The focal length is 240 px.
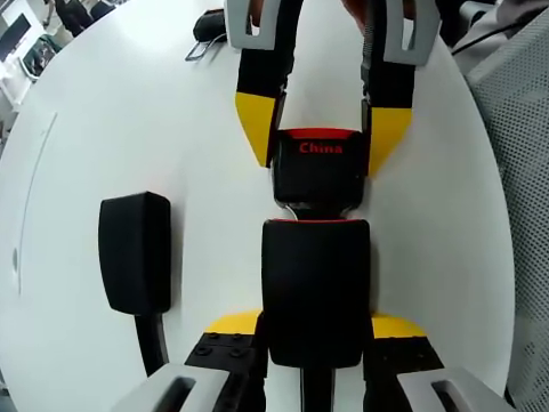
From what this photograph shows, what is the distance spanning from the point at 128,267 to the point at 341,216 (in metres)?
0.133

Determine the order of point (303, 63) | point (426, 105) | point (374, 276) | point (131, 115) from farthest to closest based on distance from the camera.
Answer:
point (131, 115) → point (303, 63) → point (426, 105) → point (374, 276)

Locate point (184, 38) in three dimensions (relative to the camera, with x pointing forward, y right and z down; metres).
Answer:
(0.224, -0.117, -0.195)

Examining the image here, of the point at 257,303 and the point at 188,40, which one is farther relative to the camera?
the point at 188,40

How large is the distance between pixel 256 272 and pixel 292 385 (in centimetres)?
7.4

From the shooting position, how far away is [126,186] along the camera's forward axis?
0.174 meters

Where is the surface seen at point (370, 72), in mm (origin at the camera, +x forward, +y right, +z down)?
(96, 44, -64)

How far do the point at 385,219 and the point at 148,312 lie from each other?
0.153m

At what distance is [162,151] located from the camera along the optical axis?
175 millimetres

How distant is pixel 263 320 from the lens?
100mm

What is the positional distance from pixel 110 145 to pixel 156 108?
0.203 ft

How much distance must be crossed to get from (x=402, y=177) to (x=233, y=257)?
11.5cm

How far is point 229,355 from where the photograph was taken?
0.069m

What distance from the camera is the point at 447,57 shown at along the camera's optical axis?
15.4 centimetres

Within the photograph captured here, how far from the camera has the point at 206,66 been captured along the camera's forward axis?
19.5 cm

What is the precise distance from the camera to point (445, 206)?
0.124 metres

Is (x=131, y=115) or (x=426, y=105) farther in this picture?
(x=131, y=115)

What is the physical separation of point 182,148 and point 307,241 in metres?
0.123

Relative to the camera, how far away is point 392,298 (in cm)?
11.8

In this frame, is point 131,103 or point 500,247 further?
point 131,103

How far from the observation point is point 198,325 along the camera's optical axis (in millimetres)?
135

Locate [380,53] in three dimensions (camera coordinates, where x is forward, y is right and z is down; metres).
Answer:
(0.088, 0.047, -0.072)

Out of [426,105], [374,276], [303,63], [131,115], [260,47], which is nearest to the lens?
[260,47]
